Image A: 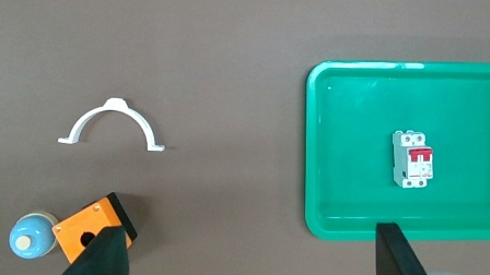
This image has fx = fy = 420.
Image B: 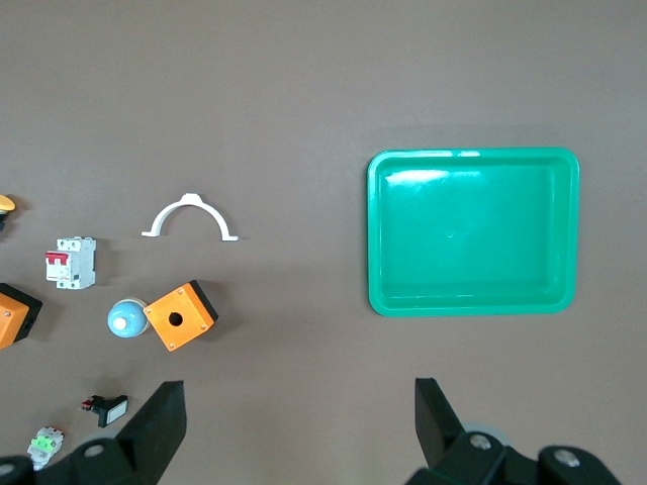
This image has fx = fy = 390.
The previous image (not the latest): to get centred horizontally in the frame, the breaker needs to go left.
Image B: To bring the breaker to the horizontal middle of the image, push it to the right.
